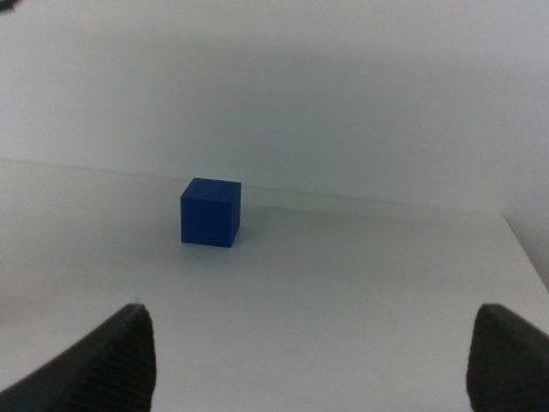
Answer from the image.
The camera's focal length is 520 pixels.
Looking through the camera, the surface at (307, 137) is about 63.3 cm away.
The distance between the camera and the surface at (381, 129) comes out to 61.8 cm.
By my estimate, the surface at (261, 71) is 60.7 cm from the camera.
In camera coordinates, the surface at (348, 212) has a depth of 61.8 cm.
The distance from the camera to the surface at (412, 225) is 59.7 cm.
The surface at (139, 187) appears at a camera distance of 64.2 cm.
